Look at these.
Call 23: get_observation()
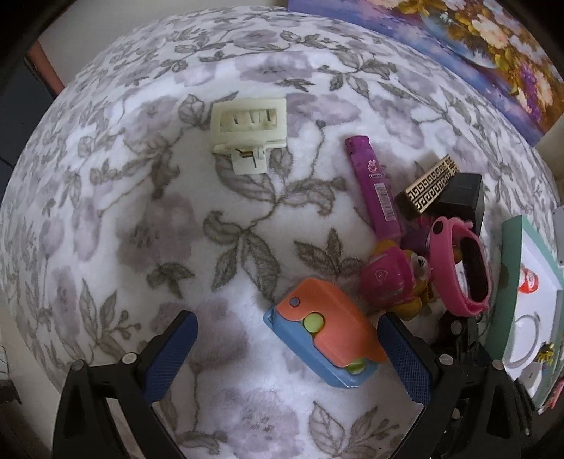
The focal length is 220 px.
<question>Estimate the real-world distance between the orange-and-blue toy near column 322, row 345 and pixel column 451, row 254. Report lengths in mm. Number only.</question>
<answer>85</answer>
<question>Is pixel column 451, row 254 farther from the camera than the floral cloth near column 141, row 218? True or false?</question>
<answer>false</answer>
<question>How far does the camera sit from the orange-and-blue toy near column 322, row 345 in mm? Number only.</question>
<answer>105</answer>
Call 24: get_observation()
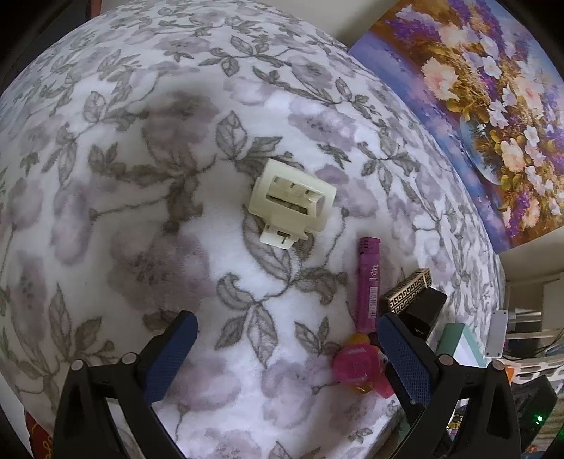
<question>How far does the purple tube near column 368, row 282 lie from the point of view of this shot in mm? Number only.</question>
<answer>167</answer>
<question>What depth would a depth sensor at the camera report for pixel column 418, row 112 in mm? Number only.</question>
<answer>287</answer>
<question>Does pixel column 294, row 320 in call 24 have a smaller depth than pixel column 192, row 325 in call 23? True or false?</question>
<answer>false</answer>
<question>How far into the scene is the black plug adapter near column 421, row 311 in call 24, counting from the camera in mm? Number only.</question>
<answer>163</answer>
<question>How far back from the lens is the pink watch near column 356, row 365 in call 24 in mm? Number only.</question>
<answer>128</answer>
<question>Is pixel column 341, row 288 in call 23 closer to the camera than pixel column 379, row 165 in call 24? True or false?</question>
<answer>true</answer>
